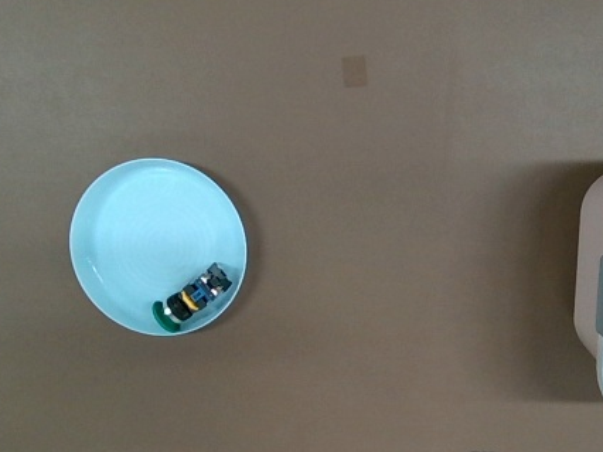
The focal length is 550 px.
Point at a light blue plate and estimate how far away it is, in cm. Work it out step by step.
Position in the image: (153, 221)
Opposite edges: (157, 159), (157, 335)
Apparent span = 335 - 159 = 176 px
Physical span ≈ 18.3 cm
Depth = focal length × physical span / apparent span = 550 × 18.3 / 176 = 57.2 cm
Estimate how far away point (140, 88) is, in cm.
55.5
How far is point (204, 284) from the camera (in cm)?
55.2
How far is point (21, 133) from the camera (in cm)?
56.8
